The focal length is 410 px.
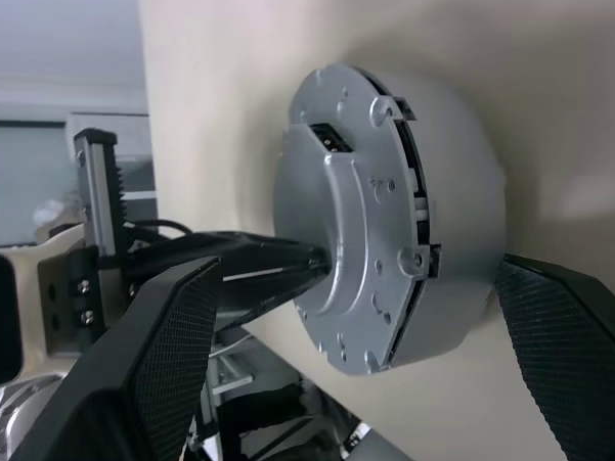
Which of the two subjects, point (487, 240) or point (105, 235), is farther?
point (105, 235)

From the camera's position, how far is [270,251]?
0.405 feet

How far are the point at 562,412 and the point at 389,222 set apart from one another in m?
0.047

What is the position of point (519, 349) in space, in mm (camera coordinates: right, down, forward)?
(44, 25, 84)

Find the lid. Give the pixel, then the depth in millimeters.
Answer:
(347, 215), 103 millimeters

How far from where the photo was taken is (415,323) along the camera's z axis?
0.089m

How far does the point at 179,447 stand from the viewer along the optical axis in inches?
2.77

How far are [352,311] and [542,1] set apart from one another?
89 millimetres

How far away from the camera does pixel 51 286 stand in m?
0.132

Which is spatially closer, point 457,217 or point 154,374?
point 154,374

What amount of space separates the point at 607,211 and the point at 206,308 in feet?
0.297

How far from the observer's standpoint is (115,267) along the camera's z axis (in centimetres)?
13.6

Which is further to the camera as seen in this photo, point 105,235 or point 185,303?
point 105,235

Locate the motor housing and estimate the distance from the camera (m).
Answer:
(463, 183), 0.085 m

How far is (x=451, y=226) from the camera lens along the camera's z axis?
8.4cm

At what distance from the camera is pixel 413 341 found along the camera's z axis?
0.092 meters

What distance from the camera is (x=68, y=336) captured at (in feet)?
0.433

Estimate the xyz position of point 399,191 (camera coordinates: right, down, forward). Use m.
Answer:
(0.019, -0.008, 0.085)
